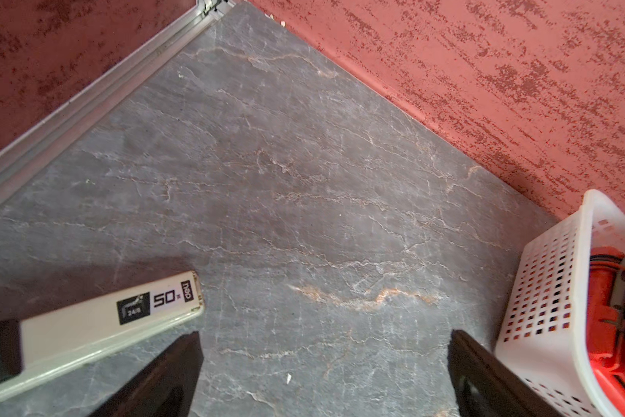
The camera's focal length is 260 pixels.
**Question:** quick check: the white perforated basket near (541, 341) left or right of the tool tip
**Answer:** right

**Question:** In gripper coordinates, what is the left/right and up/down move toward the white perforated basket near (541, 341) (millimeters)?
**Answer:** 204 right / 130 down

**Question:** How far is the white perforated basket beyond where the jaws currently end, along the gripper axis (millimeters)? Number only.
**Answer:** 94

